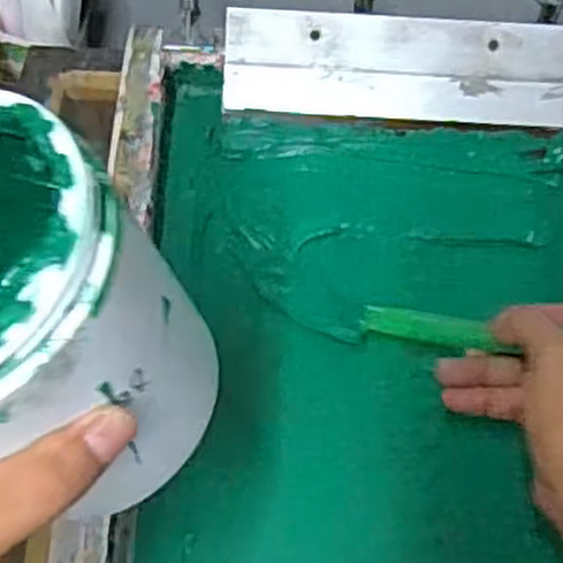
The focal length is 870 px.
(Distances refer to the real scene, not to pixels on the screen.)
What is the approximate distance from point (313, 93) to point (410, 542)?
0.979 feet

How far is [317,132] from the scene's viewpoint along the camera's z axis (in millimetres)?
601

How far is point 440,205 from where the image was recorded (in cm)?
58.6

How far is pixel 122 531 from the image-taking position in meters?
0.480

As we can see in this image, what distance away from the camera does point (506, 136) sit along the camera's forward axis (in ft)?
1.957

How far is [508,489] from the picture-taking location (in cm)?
48.1

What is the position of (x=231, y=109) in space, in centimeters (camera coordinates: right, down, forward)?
(-3.4, -11.9, 59.2)

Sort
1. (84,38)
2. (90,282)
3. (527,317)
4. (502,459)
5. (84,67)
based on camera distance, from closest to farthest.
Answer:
(90,282)
(527,317)
(502,459)
(84,67)
(84,38)

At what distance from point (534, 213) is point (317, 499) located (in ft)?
0.793

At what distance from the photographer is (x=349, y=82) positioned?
591mm

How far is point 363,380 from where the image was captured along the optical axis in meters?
0.518

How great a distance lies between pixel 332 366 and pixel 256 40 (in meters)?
0.230

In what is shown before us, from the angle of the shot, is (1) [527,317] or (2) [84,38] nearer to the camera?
(1) [527,317]

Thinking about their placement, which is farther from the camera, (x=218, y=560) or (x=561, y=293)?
(x=561, y=293)

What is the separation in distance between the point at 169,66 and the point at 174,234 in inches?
5.11

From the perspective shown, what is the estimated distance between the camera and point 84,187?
0.772 ft

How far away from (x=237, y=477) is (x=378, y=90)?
276 mm

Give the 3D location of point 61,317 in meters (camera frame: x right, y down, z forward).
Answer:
(-0.057, 0.009, 0.226)

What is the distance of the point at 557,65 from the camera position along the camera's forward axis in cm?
58.4

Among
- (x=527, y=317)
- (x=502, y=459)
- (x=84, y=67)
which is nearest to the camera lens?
(x=527, y=317)

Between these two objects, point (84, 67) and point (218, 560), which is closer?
point (218, 560)

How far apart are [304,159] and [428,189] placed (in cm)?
8.9

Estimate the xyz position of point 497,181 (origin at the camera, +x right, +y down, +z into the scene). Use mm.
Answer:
(148, -69, 588)
